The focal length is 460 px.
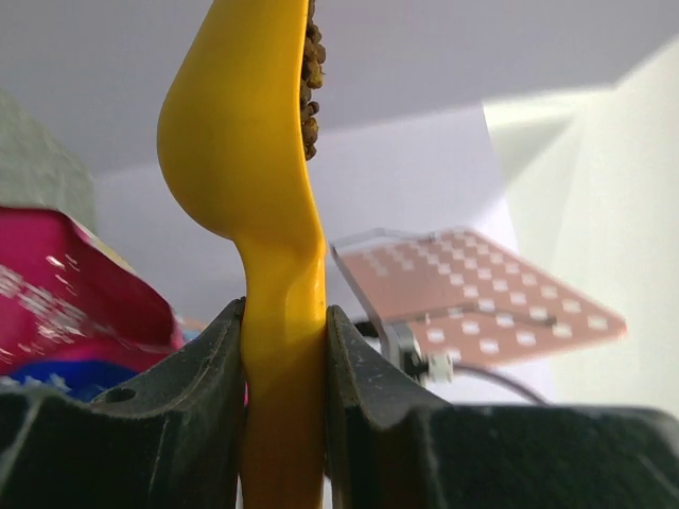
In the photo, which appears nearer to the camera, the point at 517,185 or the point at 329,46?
the point at 329,46

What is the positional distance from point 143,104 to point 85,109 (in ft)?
0.303

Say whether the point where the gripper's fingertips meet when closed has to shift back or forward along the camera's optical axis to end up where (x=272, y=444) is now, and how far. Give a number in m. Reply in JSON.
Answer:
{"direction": "back", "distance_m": 0.035}

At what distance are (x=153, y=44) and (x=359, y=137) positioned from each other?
19.82 inches

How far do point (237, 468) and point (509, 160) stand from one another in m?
1.134

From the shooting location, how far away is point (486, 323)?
544 millimetres

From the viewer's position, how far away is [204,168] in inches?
4.45

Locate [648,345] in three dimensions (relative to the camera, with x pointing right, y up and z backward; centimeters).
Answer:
(70.4, -20.8, -108.4)

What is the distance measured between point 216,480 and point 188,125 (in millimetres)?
82

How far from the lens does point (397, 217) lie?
0.987 m

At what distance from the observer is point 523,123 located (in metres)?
1.151

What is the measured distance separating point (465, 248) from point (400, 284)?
16.0 cm

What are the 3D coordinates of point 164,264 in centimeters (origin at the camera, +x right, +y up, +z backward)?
(-35.6, -2.1, -90.9)

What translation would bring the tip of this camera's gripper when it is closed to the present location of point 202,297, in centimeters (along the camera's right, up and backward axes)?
(-26.0, -6.8, -75.4)

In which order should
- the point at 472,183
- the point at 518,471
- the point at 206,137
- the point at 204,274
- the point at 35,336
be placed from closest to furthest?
the point at 518,471, the point at 206,137, the point at 35,336, the point at 204,274, the point at 472,183

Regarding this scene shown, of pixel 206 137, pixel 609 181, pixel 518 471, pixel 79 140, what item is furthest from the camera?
pixel 609 181

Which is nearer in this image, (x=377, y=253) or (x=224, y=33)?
(x=224, y=33)

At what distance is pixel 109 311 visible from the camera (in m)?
0.252

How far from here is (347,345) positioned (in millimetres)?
105

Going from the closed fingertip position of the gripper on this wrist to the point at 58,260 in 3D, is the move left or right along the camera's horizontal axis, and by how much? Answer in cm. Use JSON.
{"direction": "left", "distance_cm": 14.5}

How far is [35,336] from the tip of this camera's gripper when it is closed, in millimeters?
170

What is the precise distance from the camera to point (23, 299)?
236 mm

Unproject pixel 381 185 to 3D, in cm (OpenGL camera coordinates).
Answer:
(8.9, 15.0, -100.1)

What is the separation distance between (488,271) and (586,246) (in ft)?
1.856

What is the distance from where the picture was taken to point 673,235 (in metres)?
1.152

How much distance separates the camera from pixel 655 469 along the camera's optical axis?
0.033 m

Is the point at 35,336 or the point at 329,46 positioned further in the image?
the point at 329,46
